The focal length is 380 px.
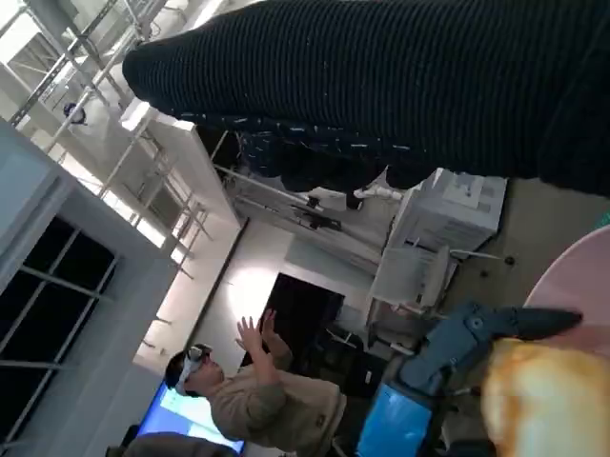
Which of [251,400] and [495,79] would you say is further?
[251,400]

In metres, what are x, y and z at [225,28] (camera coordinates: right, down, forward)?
(-0.023, -0.059, 0.113)

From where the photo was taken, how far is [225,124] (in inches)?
4.67

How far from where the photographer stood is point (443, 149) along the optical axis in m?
0.101

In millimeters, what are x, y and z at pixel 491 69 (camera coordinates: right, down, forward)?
(44, -37, 89)

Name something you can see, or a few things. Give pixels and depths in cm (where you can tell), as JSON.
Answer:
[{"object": "glove", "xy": [400, 86], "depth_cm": 9.9}, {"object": "person", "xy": [266, 400], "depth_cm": 125.9}, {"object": "bread", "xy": [553, 400]}]

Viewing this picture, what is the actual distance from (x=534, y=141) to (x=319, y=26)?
0.206ft

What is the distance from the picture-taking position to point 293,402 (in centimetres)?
134.9

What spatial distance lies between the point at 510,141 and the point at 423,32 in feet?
0.112

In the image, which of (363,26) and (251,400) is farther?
(251,400)

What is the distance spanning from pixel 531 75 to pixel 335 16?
2.08 inches

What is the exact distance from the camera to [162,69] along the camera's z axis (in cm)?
11.3

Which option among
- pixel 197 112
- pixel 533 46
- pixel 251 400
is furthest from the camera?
pixel 251 400

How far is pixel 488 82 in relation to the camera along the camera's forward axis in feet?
0.294

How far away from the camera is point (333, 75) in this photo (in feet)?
0.338

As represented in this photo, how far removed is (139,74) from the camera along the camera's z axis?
114mm

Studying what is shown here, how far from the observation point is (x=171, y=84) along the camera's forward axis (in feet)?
0.372

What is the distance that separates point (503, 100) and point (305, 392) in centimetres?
144.2
